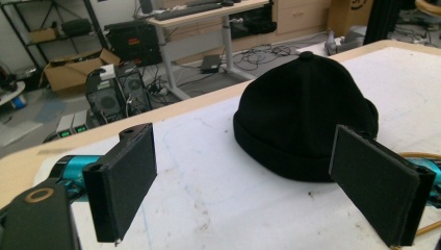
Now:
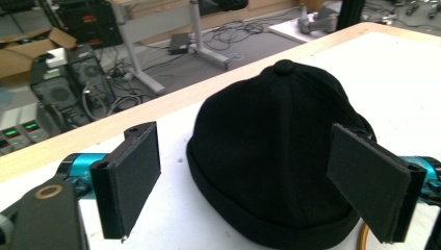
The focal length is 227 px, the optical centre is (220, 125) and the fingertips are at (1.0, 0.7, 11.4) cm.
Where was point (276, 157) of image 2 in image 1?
[299, 113]
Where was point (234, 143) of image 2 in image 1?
[270, 108]
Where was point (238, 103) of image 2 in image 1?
[273, 82]
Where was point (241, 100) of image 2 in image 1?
[276, 79]
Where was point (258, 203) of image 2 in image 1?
[286, 143]
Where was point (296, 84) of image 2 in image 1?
[315, 66]
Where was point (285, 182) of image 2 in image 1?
[306, 128]
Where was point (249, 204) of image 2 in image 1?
[280, 145]
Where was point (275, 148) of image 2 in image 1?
[298, 107]
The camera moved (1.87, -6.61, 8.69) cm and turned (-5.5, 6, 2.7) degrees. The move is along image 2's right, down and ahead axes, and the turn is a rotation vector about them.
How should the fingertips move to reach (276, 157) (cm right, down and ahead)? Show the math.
Match in image 1: (299, 113)
Lens distortion: small
Without the rotation = (299, 113) rotated by (5.5, -6, -2.7) degrees = (273, 89)
Shift in y = 89 - 157 = -68 px
Pixels from centre = 89 - 125 = -36 px
Depth = (focal length × move down - pixels from centre × move ahead) / shift = (227 × (-6.61) - (-36) × 8.69) / (-68) = (-1500.47 - (-312.84)) / (-68) = -1187.63 / (-68) = 17.5 cm
Right of the camera = (x - centre x) × depth / focal length = (276 - 220) × 17.5 / 227 = 4.3 cm
Down from the camera = (y - centre y) × depth / focal length = (157 - 125) × 17.5 / 227 = 2.5 cm
Offset = (right, down, depth) - fingertips = (4.3, 2.5, 17.5) - (1.0, 0.7, 11.4) = (3.3, 1.8, 6.1) cm
Between the fingers? no
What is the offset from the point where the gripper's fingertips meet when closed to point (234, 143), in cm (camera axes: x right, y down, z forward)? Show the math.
Match in image 1: (270, 108)
Lens distortion: small
Without the rotation = (270, 108) rotated by (5.5, -6, -2.7) degrees = (245, 85)
Shift in y = 85 - 143 = -58 px
Pixels from centre = 85 - 125 = -40 px
Depth = (focal length × move down - pixels from centre × move ahead) / shift = (227 × (-6.61) - (-40) × 8.69) / (-58) = (-1500.47 - (-347.6)) / (-58) = -1152.87 / (-58) = 19.9 cm
Right of the camera = (x - centre x) × depth / focal length = (234 - 220) × 19.9 / 227 = 1.2 cm
Down from the camera = (y - centre y) × depth / focal length = (143 - 125) × 19.9 / 227 = 1.6 cm
Offset = (right, down, depth) - fingertips = (1.2, 1.6, 19.9) - (1.0, 0.7, 11.4) = (0.2, 0.9, 8.5) cm
Between the fingers? no
